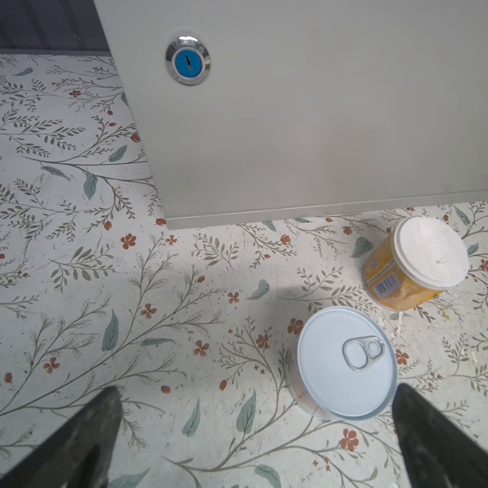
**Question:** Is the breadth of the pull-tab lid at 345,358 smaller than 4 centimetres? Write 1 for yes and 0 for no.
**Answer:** 0

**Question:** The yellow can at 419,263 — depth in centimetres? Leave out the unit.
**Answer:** 23.0

